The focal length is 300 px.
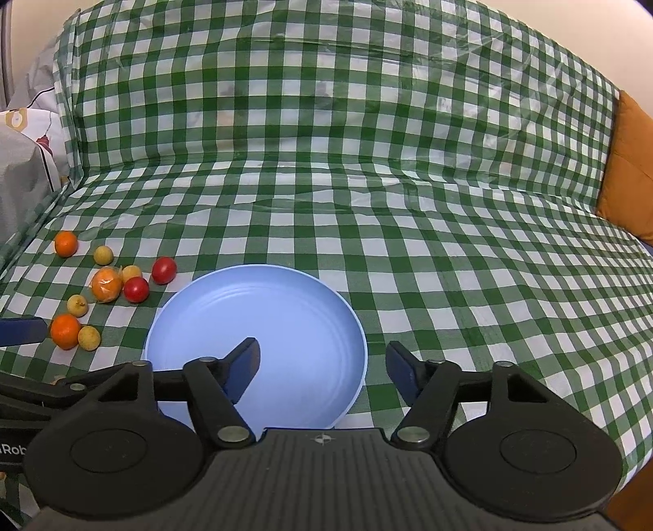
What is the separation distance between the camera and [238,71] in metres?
0.457

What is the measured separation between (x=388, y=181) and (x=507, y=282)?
0.903 ft

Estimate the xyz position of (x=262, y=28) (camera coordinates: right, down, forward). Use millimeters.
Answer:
(-113, -446, 412)

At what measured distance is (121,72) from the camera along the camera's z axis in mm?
402

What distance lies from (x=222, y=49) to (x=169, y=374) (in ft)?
1.880

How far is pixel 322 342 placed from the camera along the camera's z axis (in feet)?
0.954

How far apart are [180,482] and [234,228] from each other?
39.6 cm

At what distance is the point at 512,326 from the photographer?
0.326 m

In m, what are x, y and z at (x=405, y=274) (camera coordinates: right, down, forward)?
(0.104, 0.001, 0.382)

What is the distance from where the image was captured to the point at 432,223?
1.517ft

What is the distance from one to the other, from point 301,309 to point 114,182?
0.482 meters

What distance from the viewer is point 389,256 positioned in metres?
0.399

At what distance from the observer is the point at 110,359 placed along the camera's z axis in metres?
0.244

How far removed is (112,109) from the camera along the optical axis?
1.440ft

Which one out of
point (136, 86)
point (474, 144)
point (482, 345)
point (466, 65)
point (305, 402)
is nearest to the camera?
point (305, 402)

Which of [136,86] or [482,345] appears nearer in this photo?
[482,345]

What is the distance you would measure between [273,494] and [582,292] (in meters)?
0.581

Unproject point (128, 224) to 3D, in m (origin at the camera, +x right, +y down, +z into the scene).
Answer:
(-0.302, -0.077, 0.395)

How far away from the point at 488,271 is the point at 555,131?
1.727 ft

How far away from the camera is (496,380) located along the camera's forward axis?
0.247 ft

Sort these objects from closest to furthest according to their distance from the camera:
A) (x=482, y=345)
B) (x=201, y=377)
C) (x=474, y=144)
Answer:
(x=201, y=377)
(x=482, y=345)
(x=474, y=144)

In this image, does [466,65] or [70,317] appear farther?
[466,65]

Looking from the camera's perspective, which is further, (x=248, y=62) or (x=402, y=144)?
(x=402, y=144)
